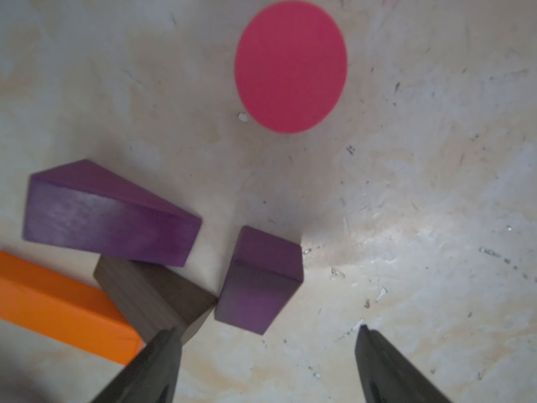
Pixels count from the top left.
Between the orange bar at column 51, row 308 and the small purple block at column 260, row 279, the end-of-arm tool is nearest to the small purple block.
